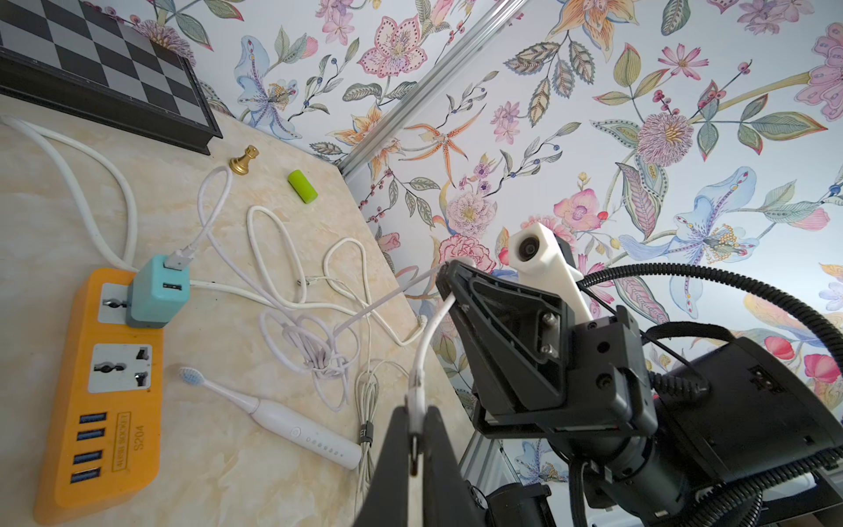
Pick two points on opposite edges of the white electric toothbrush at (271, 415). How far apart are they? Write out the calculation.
Actual size ≈ 20.7 cm
Edges: (179, 369), (359, 459)
Apparent size = √((359 − 179)² + (459 − 369)²) = 201 px
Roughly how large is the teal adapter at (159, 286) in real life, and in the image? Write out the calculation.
Actual size ≈ 5.6 cm
Edges: (156, 327), (162, 255)
Apparent size = √((162 − 156)² + (327 − 255)²) = 72 px
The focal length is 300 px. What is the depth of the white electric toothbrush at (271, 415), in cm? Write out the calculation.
Distance = focal length × actual size ÷ apparent size = 300 × 20.7 ÷ 201 = 30.9 cm
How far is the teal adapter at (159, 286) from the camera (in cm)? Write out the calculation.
Distance = focal length × actual size ÷ apparent size = 300 × 5.6 ÷ 72 = 23.3 cm
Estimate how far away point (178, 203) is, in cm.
36.4
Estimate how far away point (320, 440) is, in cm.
31.9
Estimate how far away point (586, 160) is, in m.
0.646
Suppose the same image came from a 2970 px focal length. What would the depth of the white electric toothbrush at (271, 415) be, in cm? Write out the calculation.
Distance = focal length × actual size ÷ apparent size = 2970 × 20.7 ÷ 201 = 305.9 cm
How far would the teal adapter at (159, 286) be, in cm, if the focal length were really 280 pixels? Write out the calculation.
Distance = focal length × actual size ÷ apparent size = 280 × 5.6 ÷ 72 = 21.8 cm
